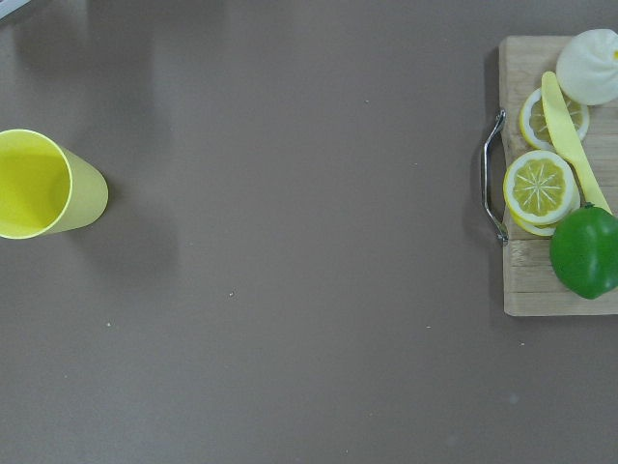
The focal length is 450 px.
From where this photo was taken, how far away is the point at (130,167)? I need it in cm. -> 38.5 cm
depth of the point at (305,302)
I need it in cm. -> 38.4 cm
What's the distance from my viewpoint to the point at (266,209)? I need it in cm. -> 38.6 cm
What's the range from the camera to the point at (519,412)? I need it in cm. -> 38.5 cm
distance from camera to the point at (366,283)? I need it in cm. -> 38.5 cm
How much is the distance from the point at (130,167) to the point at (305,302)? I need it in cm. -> 18.9 cm
